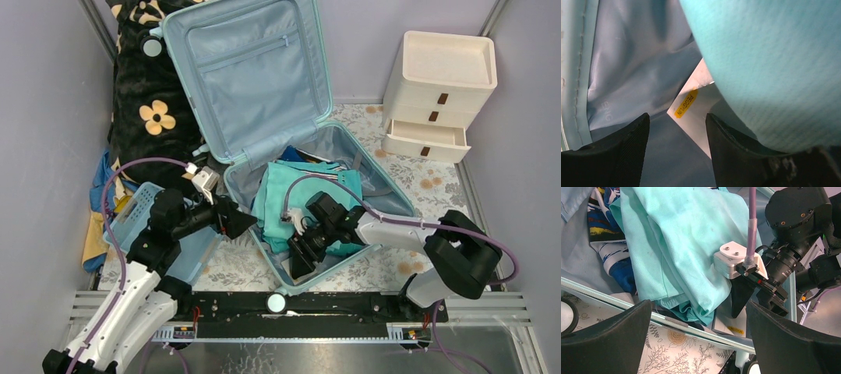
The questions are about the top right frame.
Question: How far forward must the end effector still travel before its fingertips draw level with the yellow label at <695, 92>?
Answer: 0.020 m

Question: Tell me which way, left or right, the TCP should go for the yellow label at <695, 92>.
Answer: right

